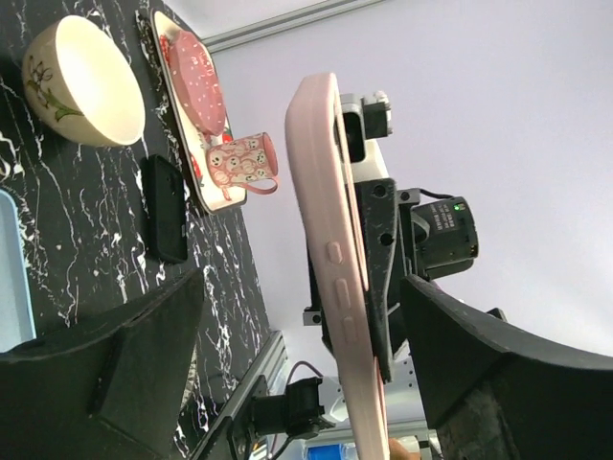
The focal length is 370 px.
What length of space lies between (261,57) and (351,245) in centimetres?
91.1

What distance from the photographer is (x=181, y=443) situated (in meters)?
0.457

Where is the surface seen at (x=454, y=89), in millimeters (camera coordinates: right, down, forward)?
(332, -326, 841)

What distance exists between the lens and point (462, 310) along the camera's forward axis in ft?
0.339

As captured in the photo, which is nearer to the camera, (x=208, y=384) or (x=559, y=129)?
(x=208, y=384)

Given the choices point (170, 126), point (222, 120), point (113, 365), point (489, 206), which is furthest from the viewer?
point (489, 206)

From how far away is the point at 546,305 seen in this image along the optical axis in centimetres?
86.6

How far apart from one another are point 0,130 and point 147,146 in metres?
0.224

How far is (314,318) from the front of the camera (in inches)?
10.10

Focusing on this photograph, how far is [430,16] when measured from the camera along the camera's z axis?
832 millimetres

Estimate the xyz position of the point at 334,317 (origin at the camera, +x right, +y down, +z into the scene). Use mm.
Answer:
(8, 24, 108)

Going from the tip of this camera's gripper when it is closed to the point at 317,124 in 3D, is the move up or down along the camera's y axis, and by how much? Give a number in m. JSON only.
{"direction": "up", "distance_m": 0.045}

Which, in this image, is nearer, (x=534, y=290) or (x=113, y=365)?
(x=113, y=365)

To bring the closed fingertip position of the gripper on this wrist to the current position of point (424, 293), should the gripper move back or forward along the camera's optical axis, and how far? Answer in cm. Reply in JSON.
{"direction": "back", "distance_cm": 2.7}

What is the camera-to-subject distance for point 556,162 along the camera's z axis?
0.824m

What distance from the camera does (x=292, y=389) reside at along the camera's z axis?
62.9cm

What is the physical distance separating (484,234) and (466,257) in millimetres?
616

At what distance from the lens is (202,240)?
25.11 inches

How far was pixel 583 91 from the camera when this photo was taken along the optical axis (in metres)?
0.799

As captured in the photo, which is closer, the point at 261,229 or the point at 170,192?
the point at 170,192

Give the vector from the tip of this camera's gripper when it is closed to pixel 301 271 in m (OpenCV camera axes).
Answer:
(-0.015, 0.077, 0.794)

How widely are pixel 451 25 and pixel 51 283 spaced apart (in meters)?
0.901

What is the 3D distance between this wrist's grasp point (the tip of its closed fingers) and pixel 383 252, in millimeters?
76

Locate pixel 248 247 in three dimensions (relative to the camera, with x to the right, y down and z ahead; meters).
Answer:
(-0.137, 0.033, 0.863)

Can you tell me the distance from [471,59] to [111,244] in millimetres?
823

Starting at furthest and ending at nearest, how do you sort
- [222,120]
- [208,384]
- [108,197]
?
[222,120] → [208,384] → [108,197]

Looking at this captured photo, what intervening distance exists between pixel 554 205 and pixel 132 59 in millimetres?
884
